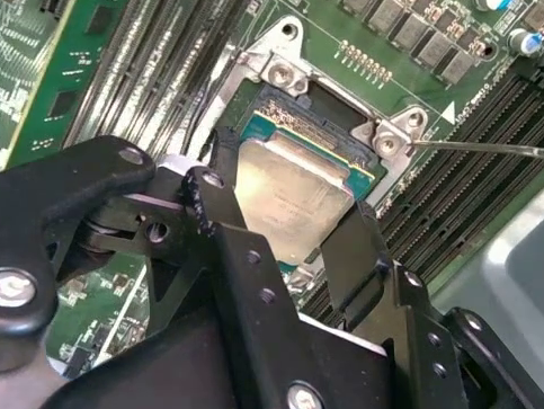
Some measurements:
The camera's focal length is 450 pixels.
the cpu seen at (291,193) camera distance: 0.145 metres
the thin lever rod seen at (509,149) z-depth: 0.125 metres
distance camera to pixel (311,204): 0.147 metres
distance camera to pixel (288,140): 0.138 metres
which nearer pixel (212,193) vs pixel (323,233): pixel (212,193)
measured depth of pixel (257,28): 0.151 metres
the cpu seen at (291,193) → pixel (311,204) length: 0.008 metres
